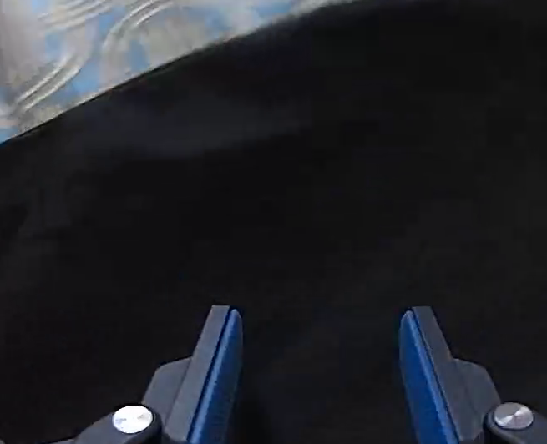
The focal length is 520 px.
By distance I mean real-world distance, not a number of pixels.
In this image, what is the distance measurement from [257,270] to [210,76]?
0.067 meters

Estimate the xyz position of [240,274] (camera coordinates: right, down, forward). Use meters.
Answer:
(-0.009, 0.015, 0.145)

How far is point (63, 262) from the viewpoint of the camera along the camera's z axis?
0.457 feet

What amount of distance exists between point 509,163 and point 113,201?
12.9 centimetres

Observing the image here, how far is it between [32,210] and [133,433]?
9.5 cm

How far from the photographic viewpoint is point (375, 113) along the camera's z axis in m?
0.164

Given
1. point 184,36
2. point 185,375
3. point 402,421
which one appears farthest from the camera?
point 184,36

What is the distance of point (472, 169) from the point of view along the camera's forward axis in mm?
160

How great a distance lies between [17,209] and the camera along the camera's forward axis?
147 mm

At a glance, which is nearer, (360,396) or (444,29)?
(360,396)

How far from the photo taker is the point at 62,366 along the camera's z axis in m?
0.130

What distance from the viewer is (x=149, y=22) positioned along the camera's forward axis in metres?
0.177

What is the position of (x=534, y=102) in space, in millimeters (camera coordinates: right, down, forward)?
(97, -45, 170)

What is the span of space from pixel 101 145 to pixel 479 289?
0.123 metres

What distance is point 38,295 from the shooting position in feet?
0.441

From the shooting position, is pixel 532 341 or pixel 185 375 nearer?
pixel 185 375

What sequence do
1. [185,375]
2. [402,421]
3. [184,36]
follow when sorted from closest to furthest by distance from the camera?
[185,375] < [402,421] < [184,36]

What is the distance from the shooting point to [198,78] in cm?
16.4

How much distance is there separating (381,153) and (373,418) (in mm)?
82

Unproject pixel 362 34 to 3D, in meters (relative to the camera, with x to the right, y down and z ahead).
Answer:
(0.031, -0.067, 0.173)

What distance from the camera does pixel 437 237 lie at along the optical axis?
151 millimetres

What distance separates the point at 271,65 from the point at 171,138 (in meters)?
0.043
